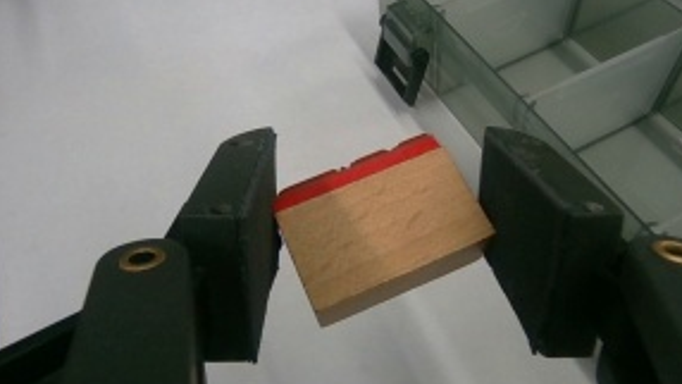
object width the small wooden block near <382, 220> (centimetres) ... 3.2
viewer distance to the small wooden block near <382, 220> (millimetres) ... 88
